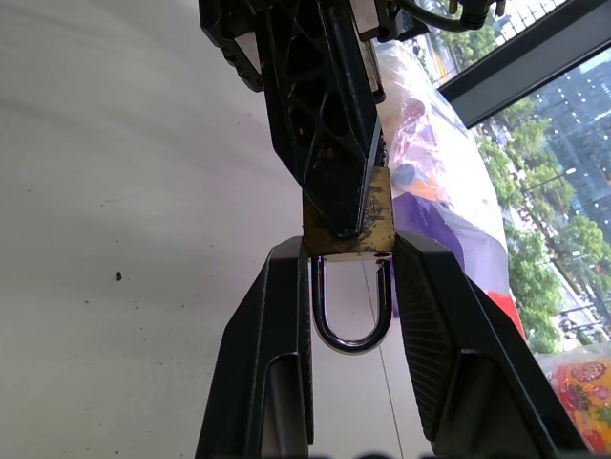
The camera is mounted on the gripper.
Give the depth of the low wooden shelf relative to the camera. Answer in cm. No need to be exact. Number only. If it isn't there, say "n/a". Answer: n/a
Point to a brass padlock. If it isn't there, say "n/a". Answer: (x=378, y=218)
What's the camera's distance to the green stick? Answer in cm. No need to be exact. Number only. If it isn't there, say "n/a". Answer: n/a
